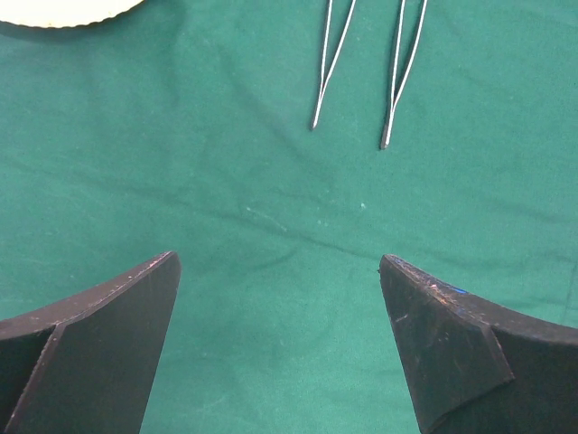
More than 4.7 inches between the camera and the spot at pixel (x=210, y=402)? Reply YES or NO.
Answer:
YES
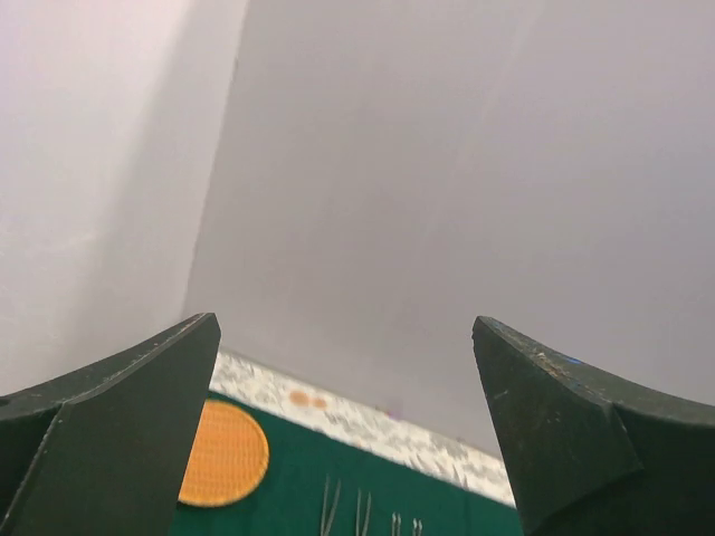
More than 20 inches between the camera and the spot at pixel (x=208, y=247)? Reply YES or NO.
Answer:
YES
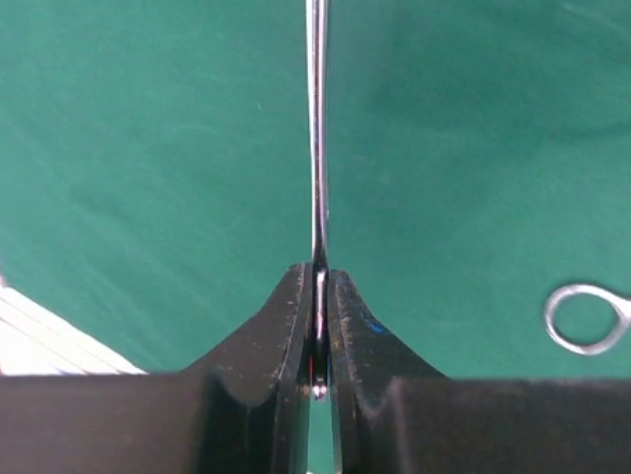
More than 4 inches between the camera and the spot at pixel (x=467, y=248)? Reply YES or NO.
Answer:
YES
